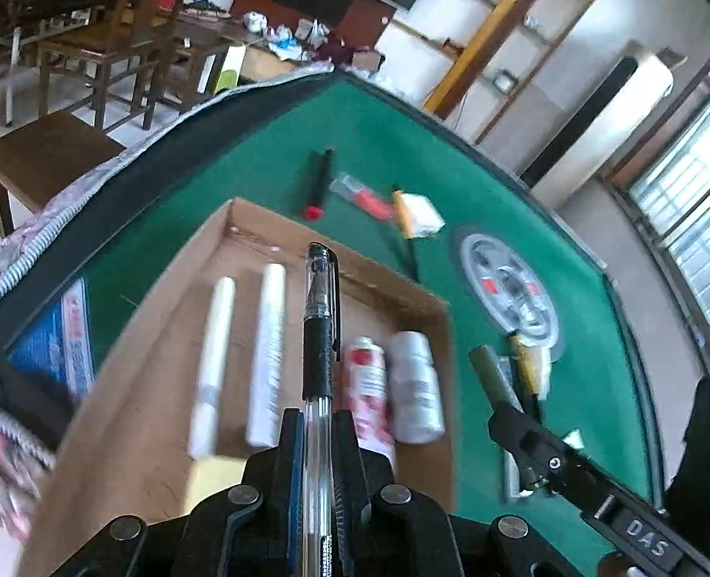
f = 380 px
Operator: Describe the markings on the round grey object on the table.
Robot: It has red patches on its grey face.
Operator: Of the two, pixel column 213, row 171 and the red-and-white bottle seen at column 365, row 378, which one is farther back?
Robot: pixel column 213, row 171
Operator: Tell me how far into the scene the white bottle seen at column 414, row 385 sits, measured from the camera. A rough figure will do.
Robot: 0.25m
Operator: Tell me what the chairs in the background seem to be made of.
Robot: They seem to be made of dark brown wood.
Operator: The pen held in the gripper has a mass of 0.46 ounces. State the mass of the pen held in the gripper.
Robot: The pen held in the gripper has a mass of 0.46 ounces.
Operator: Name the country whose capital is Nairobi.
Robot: Kenya
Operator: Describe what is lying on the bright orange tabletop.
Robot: The tabletop is actually green, and it has pens, an open box and a round grey object on it.
